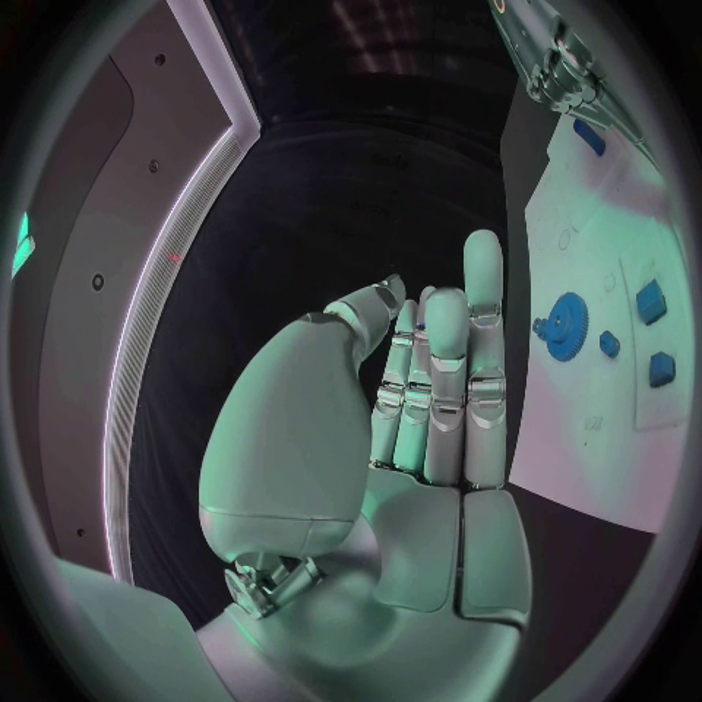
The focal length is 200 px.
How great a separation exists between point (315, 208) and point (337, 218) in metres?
0.120

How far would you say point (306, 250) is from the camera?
2.304 ft

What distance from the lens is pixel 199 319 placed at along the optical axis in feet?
2.504

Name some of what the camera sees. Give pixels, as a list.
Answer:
- blue gear (560, 316)

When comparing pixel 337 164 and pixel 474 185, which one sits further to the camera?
pixel 337 164

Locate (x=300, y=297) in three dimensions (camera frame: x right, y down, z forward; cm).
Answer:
(-18.4, -15.3, 66.6)

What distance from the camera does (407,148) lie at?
725 mm

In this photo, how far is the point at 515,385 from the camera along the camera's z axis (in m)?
0.231

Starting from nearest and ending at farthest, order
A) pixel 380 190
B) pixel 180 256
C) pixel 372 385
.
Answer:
pixel 372 385, pixel 380 190, pixel 180 256

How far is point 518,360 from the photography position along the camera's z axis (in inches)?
9.12

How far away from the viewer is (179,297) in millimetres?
838

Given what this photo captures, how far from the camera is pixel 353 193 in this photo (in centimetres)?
72.0

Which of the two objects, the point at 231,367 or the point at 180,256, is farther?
the point at 180,256

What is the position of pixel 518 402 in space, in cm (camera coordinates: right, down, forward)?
(23.5, 5.8, 22.2)

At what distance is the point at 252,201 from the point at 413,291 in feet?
2.938

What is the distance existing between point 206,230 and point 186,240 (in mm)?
178

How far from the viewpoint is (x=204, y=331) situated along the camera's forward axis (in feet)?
2.438

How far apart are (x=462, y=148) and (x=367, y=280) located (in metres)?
0.762
